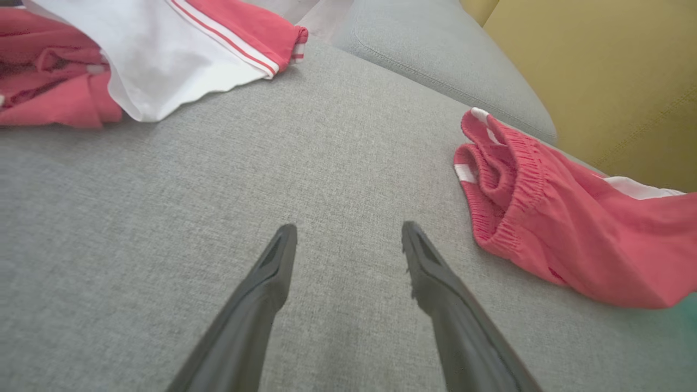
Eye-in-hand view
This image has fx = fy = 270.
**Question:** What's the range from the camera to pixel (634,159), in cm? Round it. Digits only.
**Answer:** 53

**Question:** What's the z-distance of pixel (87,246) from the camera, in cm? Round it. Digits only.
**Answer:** 11

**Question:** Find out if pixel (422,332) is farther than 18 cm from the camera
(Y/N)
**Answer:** N

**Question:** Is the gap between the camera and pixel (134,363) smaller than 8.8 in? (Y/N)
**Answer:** Y

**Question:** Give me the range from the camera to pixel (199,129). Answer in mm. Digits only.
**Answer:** 167

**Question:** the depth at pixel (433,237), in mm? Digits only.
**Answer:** 177

